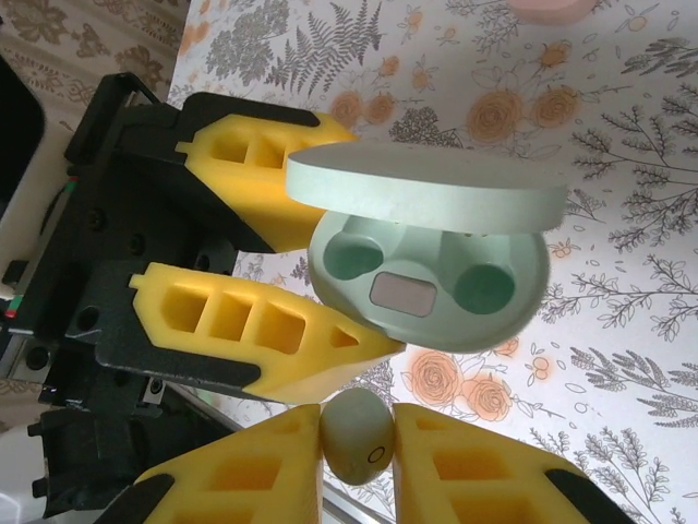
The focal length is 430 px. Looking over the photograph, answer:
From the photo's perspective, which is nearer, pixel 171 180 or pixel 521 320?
pixel 521 320

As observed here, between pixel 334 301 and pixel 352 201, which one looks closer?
pixel 352 201

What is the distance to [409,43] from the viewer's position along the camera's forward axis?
0.367 meters

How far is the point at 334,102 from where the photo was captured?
412 mm

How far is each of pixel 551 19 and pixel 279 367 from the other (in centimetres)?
31.8

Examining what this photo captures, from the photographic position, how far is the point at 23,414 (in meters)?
0.611

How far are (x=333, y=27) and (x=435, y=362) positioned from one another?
1.123ft

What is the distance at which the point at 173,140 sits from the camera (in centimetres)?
11.7

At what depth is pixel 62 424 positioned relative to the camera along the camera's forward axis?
1.146 ft

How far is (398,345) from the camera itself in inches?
4.00

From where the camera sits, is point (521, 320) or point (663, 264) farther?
point (663, 264)

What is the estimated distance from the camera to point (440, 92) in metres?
0.341

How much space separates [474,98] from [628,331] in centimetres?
19.3

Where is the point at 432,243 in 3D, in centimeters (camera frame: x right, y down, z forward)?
(1.9, -0.4, 10.1)

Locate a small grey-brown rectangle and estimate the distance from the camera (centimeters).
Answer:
[395,290], 10.0 centimeters

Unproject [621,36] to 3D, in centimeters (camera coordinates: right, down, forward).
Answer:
(17.0, -14.2, 26.6)

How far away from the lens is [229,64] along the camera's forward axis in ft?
1.755

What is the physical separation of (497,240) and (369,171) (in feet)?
0.116

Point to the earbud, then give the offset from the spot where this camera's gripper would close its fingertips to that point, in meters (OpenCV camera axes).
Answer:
(356, 435), offset (0.000, -0.003, -0.014)
